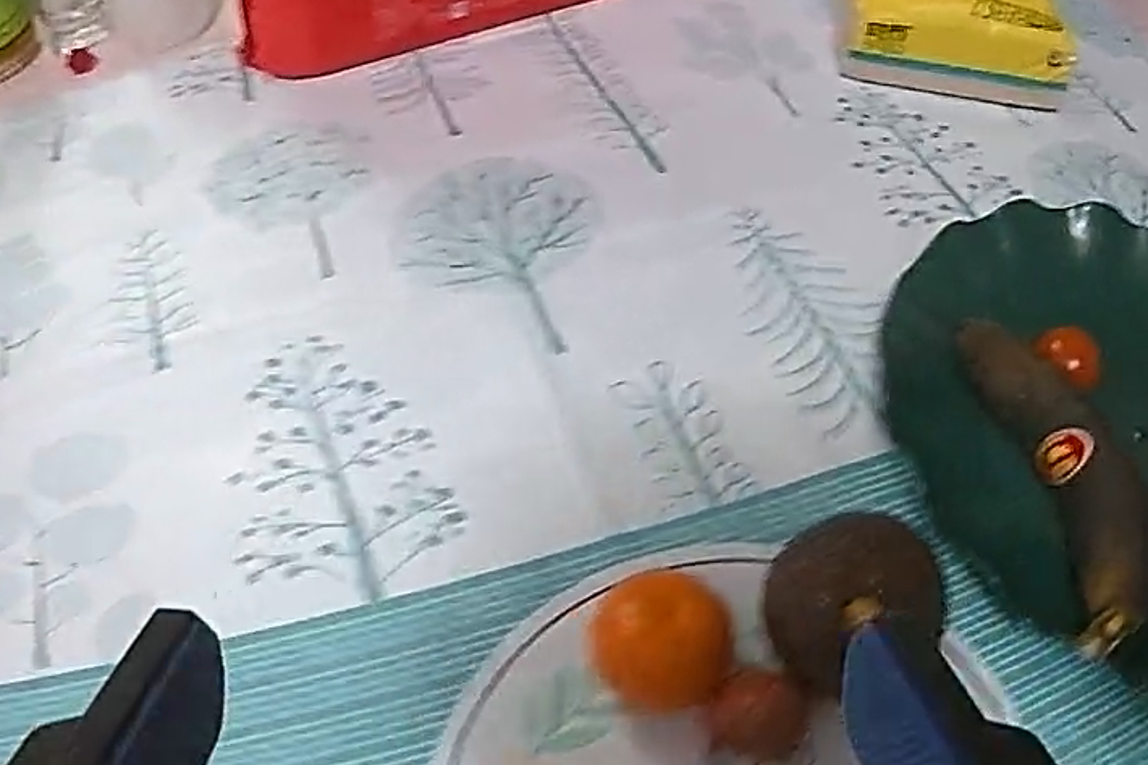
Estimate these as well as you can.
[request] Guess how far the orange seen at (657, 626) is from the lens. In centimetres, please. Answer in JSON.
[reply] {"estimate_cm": 29.0}
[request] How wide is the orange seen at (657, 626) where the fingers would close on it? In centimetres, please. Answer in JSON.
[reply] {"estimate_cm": 4.3}
